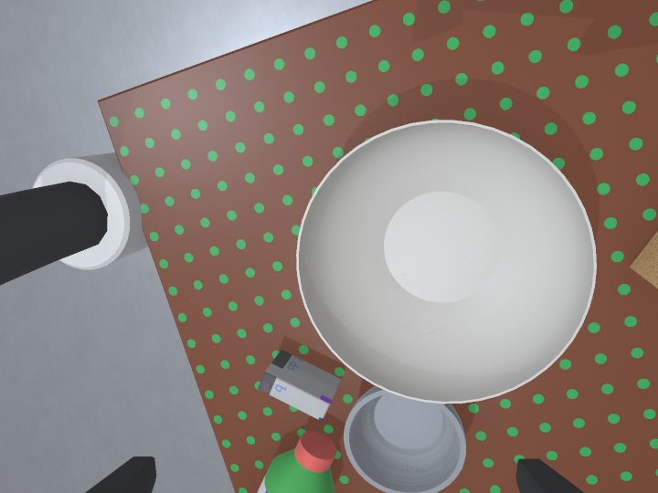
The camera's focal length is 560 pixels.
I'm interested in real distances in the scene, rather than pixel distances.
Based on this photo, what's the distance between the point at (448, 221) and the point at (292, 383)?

16 centimetres

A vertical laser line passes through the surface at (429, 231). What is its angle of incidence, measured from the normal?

0°

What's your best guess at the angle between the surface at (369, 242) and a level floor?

29°

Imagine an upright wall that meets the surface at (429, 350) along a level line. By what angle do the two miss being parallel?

48°

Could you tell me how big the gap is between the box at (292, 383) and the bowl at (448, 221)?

5 centimetres

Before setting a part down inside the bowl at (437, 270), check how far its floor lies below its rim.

6 centimetres

